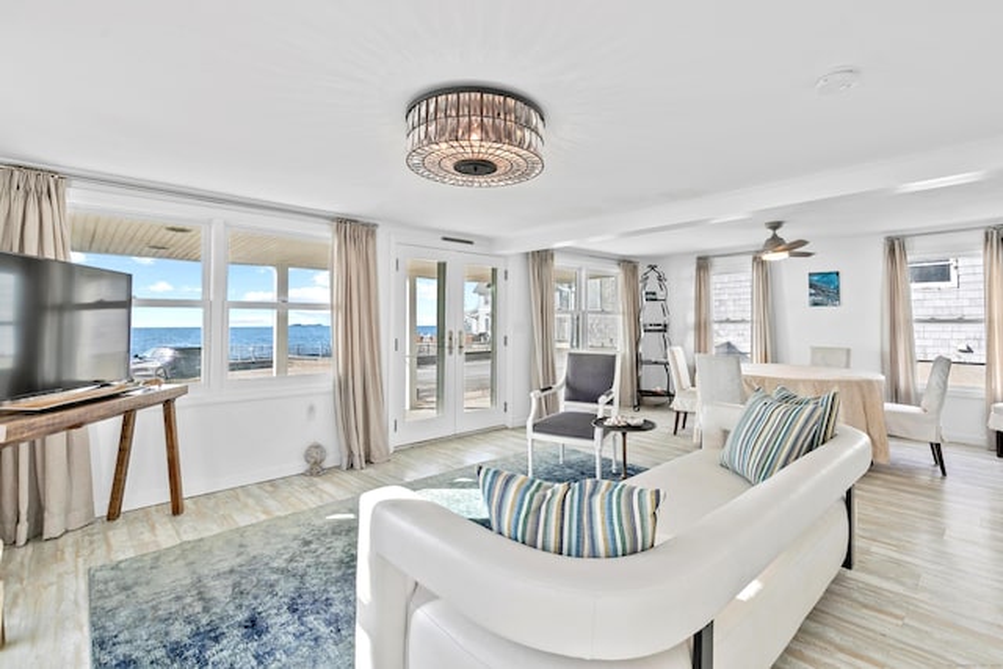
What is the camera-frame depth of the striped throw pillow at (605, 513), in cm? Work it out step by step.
Edge pixels: (562, 518), (657, 518)
True size parallel to the image plane ≈ 21.9 cm
Size in the image = 657 - 562 = 95 px
Focal length ≈ 480 px
Depth = focal length · true size / size in the image = 480 · 21.9 / 95 = 110.7 cm
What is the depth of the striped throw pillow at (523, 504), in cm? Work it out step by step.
Edge pixels: (478, 471), (569, 490)
True size parallel to the image plane ≈ 23.0 cm
Size in the image = √((569 - 478)² + (490 - 471)²) = 93 px
Depth = focal length · true size / size in the image = 480 · 23.0 / 93 = 118.7 cm
